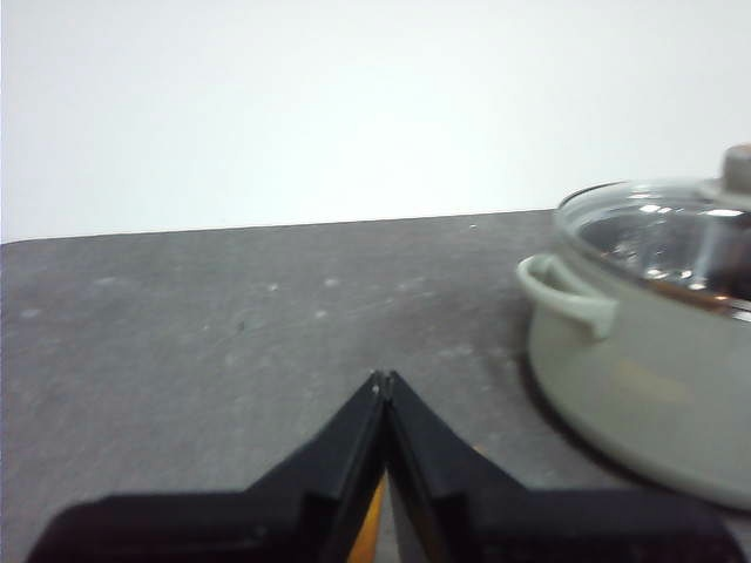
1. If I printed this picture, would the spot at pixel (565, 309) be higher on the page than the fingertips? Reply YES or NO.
YES
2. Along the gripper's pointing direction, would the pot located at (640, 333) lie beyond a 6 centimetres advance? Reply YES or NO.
YES
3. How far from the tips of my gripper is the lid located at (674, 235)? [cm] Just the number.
39.7
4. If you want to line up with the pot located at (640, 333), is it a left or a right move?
right
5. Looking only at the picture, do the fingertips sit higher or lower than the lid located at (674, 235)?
lower
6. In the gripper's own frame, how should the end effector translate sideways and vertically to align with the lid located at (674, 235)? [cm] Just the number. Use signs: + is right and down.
23.9, 4.7
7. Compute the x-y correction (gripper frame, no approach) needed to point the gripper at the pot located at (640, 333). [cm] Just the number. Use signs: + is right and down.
14.3, 6.0
